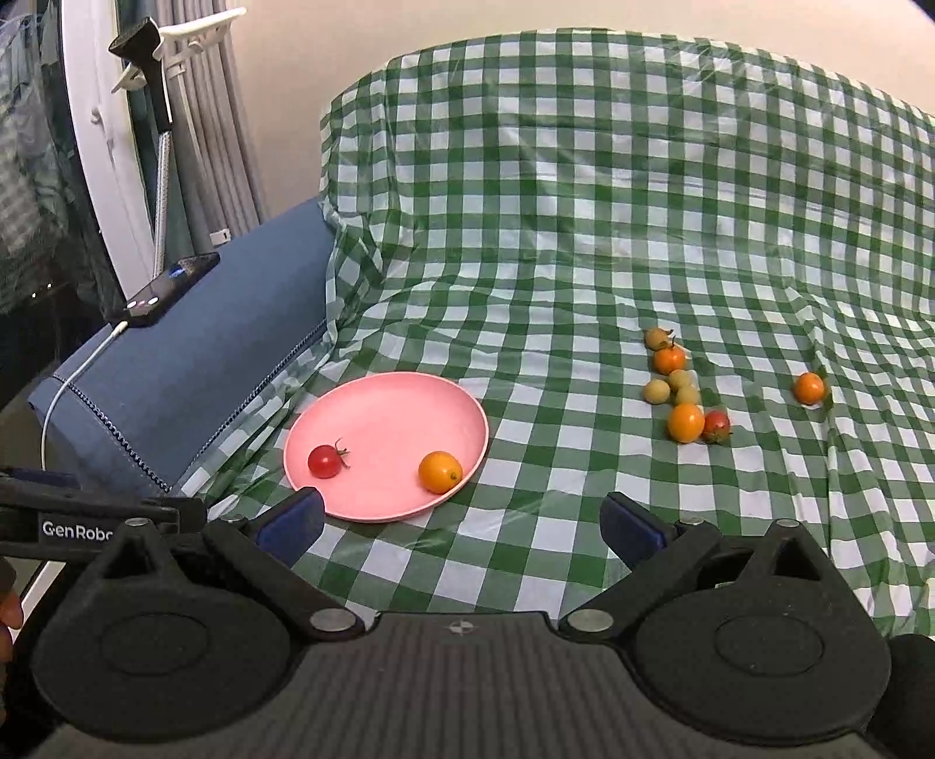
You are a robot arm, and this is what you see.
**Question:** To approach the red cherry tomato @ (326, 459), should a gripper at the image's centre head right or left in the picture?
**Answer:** left

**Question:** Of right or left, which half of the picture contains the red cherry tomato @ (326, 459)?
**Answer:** left

